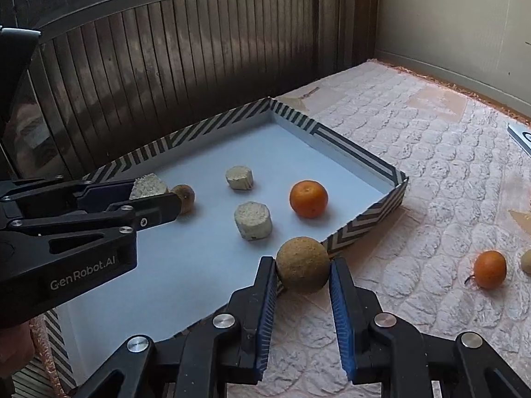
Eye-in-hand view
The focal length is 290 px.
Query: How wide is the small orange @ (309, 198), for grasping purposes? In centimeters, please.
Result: 3.3 centimeters.
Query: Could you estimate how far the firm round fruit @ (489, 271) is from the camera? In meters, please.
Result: 0.186 meters.
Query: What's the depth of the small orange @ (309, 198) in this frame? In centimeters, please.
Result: 24.3 centimeters.
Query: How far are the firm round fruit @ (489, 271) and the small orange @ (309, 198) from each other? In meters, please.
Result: 0.166 meters.
